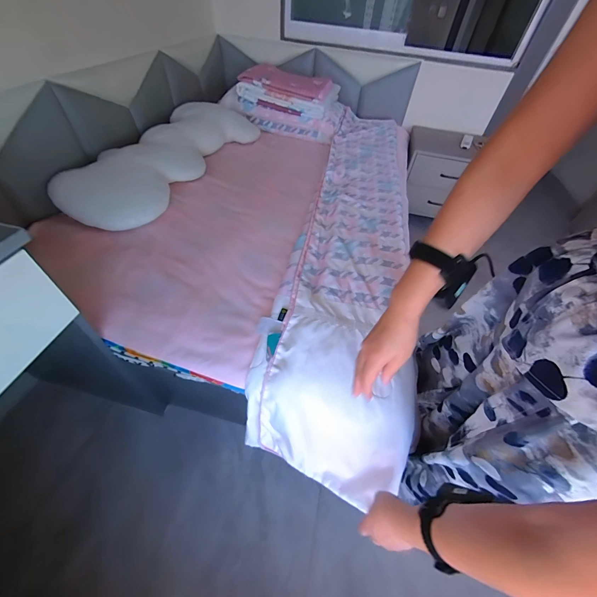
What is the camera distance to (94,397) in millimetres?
890

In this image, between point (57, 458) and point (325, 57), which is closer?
point (57, 458)

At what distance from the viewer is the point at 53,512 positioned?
2.350 feet

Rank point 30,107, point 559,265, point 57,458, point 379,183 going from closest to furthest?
point 559,265
point 30,107
point 57,458
point 379,183

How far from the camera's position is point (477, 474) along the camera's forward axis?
0.394 meters

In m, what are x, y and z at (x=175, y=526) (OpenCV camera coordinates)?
(-0.332, 0.617, 0.742)

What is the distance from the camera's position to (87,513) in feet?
2.400

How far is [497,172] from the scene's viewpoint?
277 mm

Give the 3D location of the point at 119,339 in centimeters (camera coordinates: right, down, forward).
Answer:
(-40.2, 9.2, 61.5)

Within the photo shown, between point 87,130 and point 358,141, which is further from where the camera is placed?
point 358,141

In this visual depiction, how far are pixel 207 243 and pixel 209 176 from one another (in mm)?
380

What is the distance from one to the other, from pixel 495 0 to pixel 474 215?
2.079 m

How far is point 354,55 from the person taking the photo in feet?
4.199

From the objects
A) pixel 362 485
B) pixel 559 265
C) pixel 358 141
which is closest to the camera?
pixel 559 265

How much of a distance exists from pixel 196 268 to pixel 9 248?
40.4cm

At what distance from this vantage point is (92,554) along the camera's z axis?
671 millimetres

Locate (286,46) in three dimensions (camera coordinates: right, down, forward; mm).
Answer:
(-57, -1241, 1353)

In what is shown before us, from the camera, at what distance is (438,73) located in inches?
53.12

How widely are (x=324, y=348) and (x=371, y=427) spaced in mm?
184

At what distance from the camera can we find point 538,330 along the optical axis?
295 millimetres

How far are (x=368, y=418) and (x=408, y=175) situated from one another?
126.6 centimetres

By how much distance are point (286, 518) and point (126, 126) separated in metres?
1.374

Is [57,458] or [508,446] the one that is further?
[57,458]
